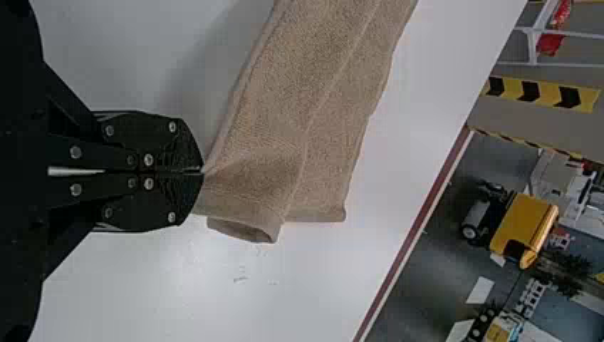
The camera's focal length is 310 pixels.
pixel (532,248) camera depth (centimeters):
316.2
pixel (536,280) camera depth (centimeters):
1183.0
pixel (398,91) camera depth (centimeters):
38.3
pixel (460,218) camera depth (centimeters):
358.4
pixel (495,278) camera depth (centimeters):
668.3
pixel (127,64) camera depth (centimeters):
19.3
